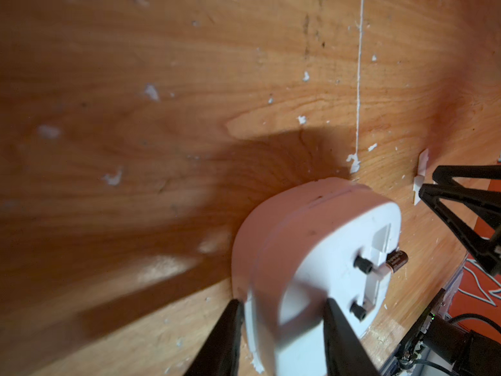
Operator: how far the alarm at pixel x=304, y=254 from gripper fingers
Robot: around 31 mm
